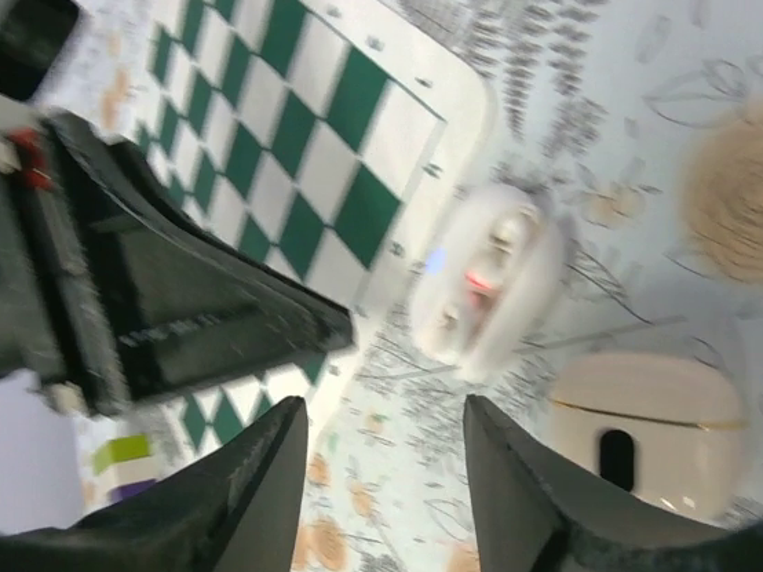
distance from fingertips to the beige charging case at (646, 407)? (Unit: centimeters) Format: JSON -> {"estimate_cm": 6.9}
